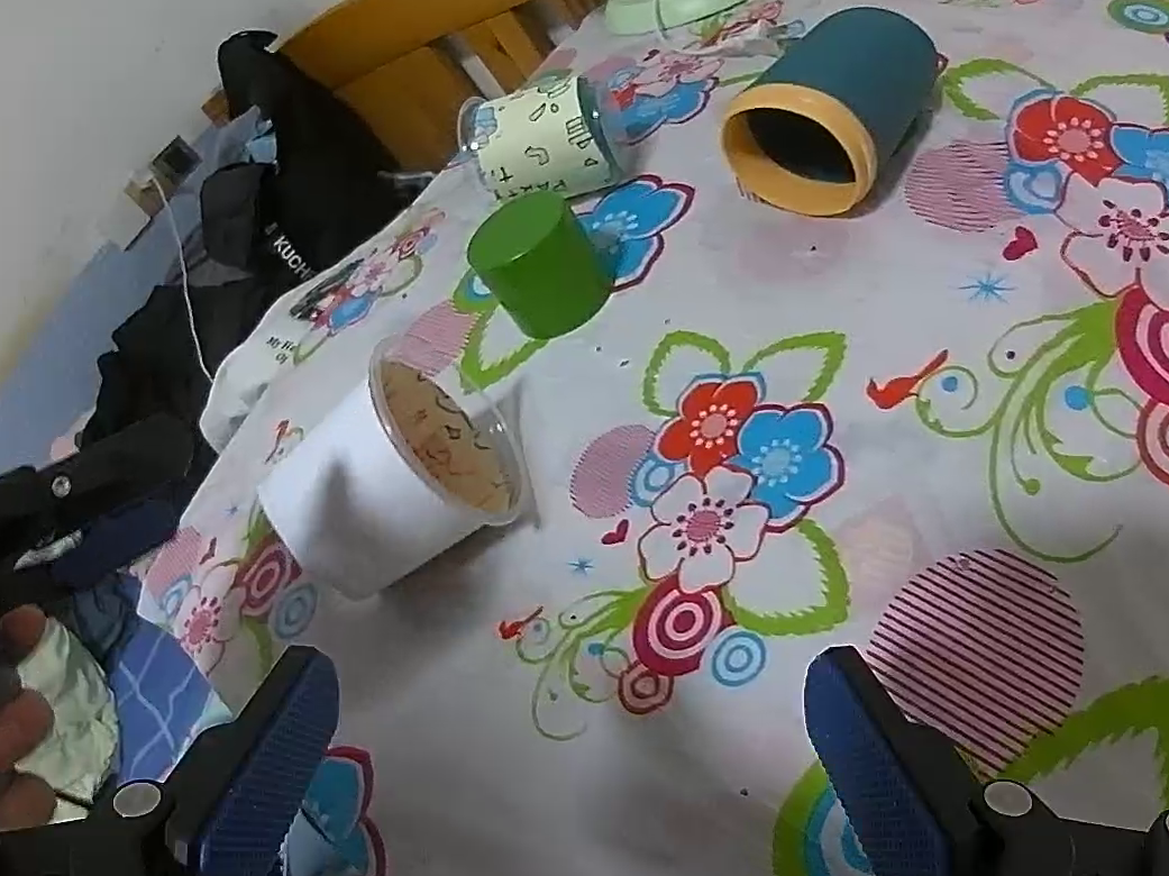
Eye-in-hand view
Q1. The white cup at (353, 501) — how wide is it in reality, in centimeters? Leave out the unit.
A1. 6

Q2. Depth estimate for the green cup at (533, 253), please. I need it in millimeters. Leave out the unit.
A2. 273

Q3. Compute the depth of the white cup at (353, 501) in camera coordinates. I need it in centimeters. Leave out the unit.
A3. 22

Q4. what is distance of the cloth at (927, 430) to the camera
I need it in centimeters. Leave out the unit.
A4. 19

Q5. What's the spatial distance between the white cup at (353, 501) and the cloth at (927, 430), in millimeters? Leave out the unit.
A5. 182

